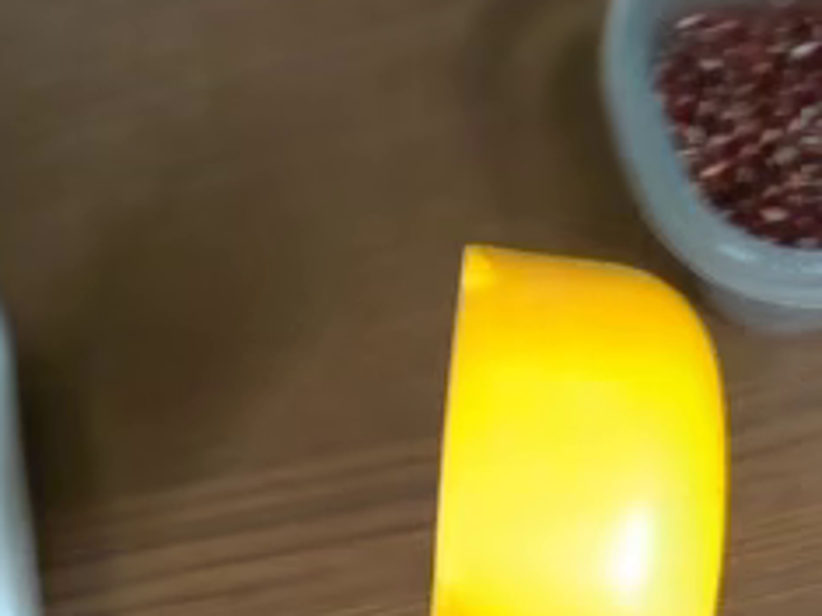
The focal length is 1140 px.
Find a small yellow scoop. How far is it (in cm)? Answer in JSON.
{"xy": [585, 449], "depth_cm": 9.5}
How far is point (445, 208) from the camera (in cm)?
36.9
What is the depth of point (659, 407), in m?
0.096
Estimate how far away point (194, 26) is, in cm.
40.8
